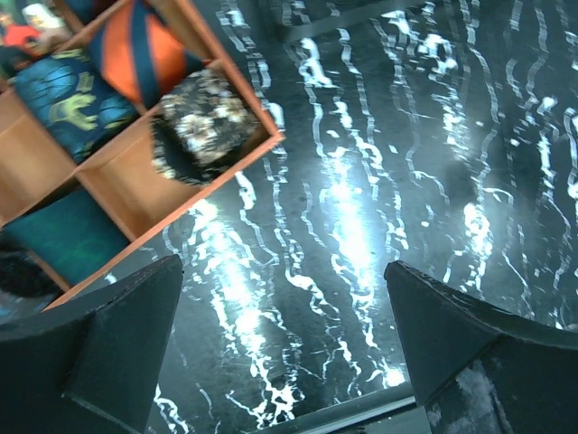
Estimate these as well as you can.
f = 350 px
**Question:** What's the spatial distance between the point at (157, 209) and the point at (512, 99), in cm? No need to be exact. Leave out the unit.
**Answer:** 41

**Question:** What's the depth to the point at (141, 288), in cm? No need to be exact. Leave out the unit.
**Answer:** 11

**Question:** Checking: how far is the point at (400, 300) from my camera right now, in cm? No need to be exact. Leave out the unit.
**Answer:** 14

